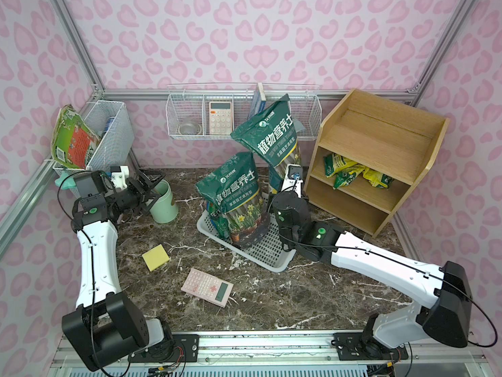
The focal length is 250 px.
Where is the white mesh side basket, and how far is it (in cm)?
(115, 127), 89.0 cm
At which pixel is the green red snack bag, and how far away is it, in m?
(72, 142), 0.744 m
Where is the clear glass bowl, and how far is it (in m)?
(185, 129), 0.984 m
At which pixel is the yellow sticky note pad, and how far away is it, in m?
(154, 258), 0.936 m
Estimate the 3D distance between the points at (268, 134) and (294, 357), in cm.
64.2
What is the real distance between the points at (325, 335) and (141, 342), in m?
0.587
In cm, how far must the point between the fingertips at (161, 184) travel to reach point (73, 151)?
27.3
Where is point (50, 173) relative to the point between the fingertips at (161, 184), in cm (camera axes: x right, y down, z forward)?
-27.5, -2.9, -8.0
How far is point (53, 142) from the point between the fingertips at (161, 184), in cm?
29.1
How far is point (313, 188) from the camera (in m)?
1.129
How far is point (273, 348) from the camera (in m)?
0.759
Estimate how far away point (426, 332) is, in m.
0.462
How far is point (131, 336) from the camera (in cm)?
42.1
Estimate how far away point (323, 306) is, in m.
0.825
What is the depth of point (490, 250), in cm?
71.9
